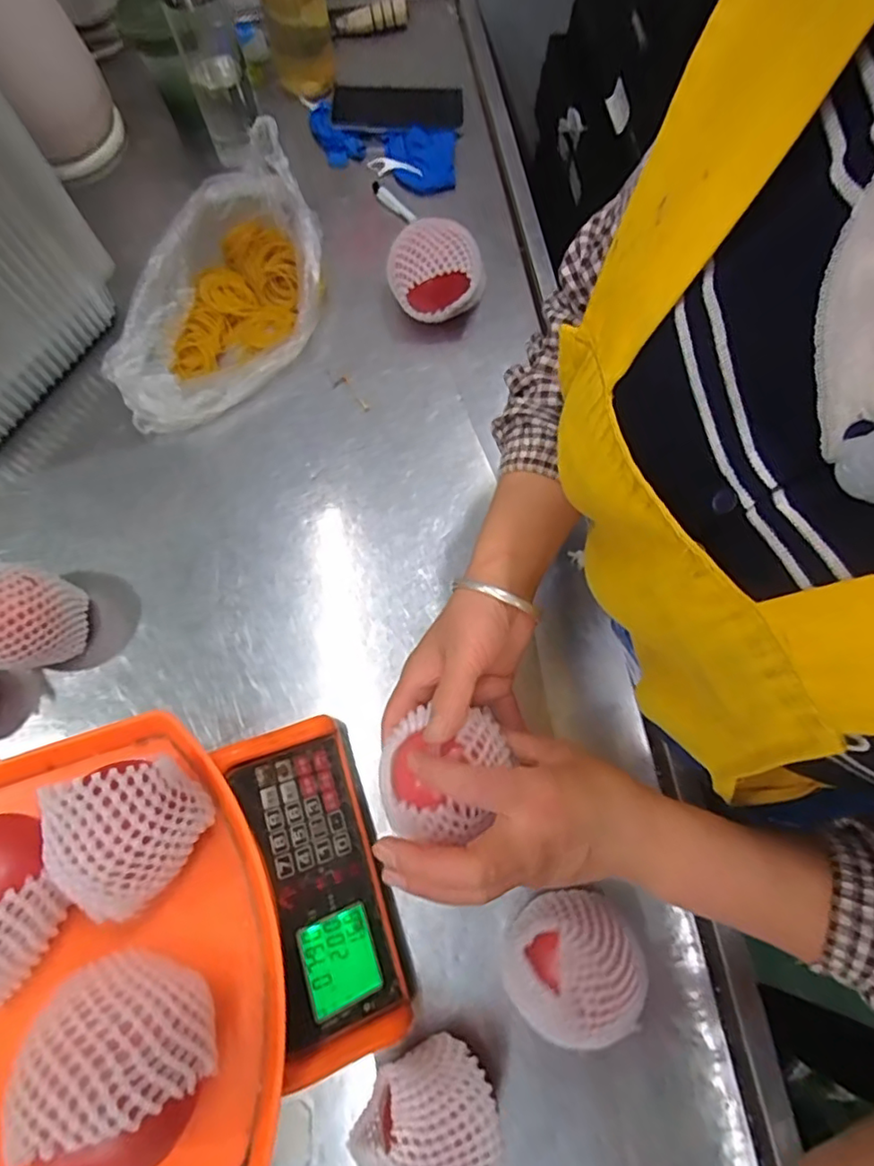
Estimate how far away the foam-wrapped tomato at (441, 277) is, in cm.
60.8
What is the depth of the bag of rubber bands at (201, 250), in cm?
60.6
